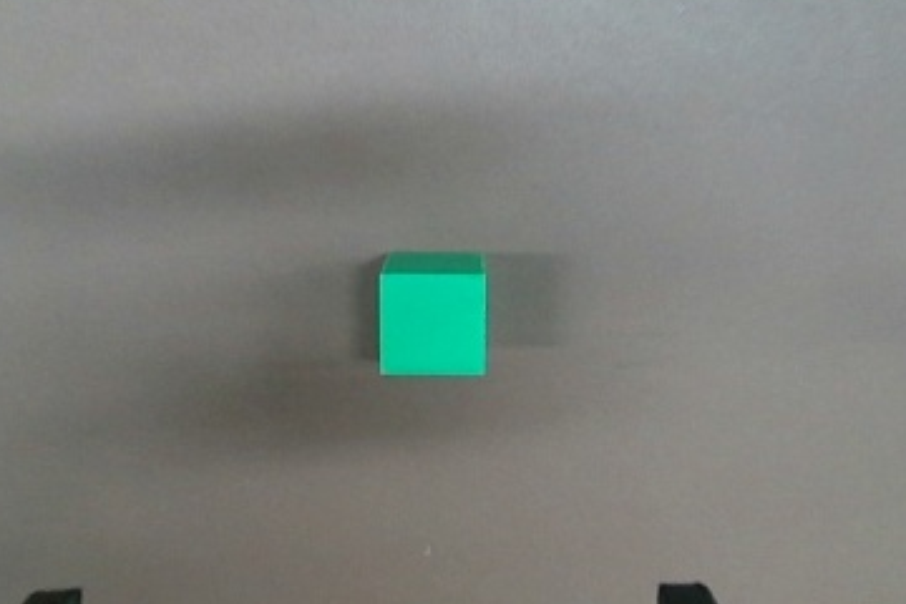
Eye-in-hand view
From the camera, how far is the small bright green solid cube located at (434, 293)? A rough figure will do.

32 centimetres

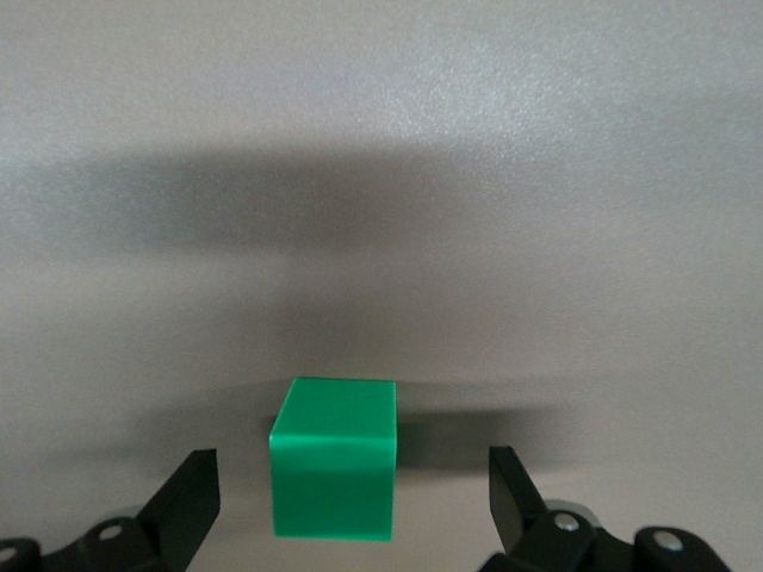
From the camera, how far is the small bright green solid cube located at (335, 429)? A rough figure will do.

13 centimetres

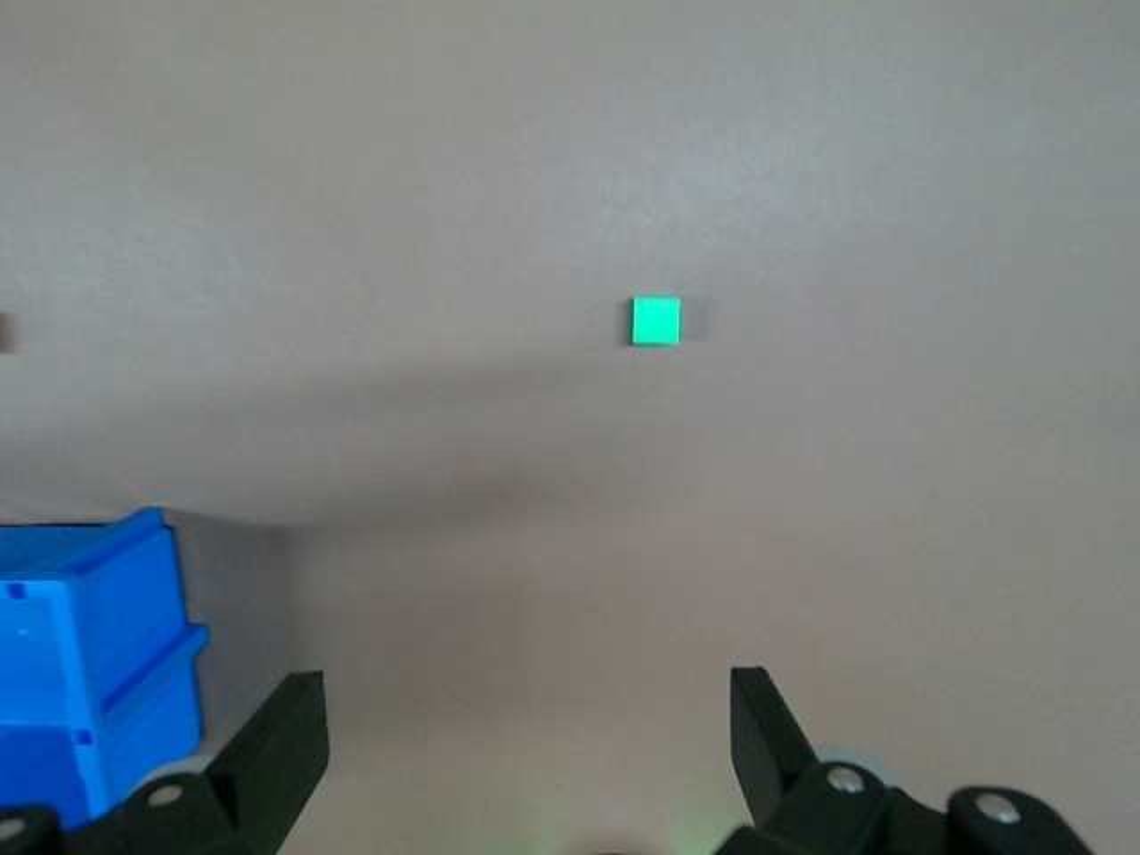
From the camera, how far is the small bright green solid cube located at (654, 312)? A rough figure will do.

53 centimetres

